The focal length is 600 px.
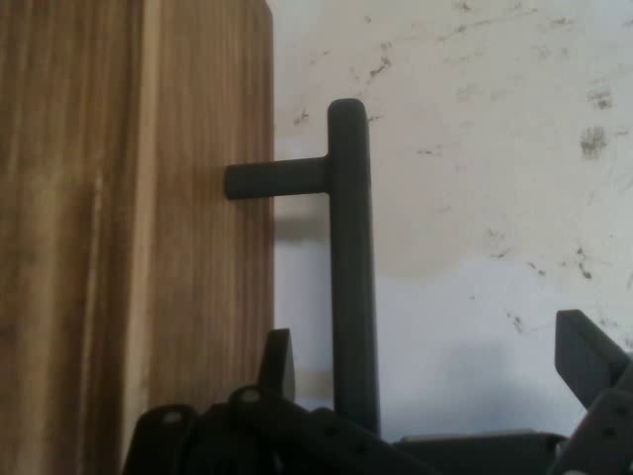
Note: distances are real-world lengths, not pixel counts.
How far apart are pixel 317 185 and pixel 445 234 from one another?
0.07m

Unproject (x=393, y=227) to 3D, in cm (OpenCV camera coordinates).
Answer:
(3.4, -0.4, 27.0)

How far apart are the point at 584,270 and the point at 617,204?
0.102ft

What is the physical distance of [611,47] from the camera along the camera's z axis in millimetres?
262

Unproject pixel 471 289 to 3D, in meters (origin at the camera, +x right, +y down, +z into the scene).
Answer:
(0.066, 0.023, 0.257)

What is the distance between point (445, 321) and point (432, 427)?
45 millimetres

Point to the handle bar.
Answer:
[354, 266]

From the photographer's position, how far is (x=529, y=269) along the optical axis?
0.830 ft

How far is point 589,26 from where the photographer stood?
266 millimetres

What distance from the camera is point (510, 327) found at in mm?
251

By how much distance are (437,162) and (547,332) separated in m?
0.09

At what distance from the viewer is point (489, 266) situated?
0.844 ft

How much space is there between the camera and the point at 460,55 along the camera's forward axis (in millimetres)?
278

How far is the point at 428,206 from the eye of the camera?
268 millimetres

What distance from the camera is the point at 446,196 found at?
0.27 meters
